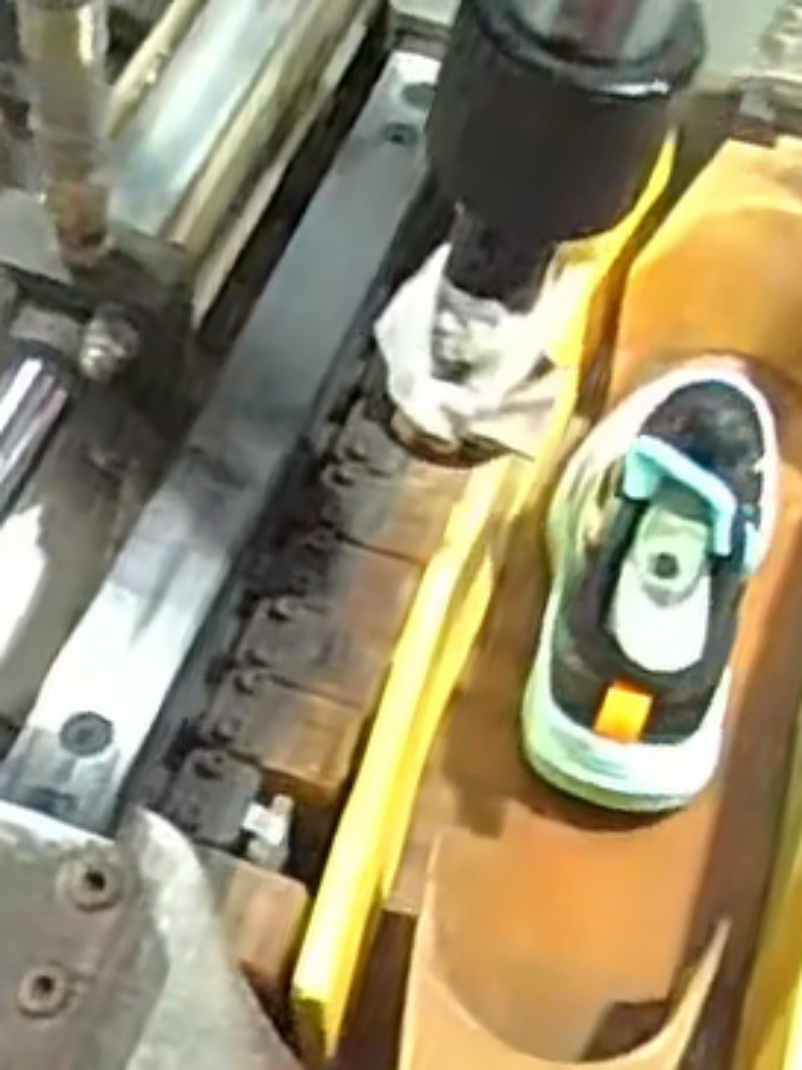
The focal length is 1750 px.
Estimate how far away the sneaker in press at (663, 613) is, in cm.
63.1
